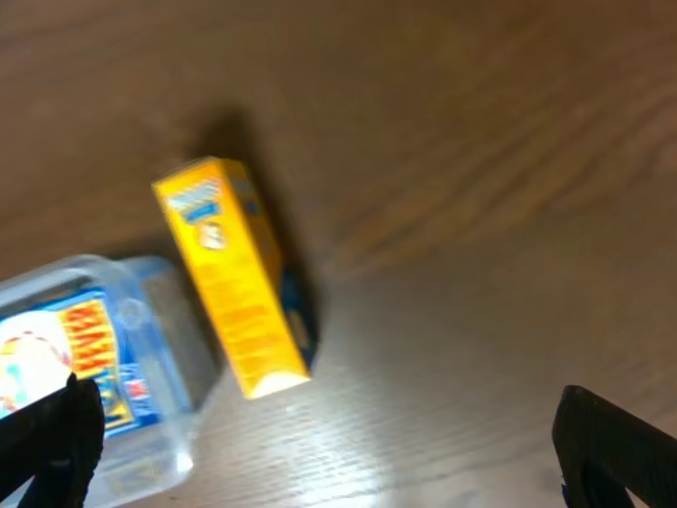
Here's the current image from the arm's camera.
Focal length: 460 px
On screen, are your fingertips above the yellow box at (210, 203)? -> No.
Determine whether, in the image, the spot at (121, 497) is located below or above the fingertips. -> Below.
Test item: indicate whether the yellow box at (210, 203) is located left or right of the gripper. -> Left.
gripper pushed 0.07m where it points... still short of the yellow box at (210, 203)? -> Yes.
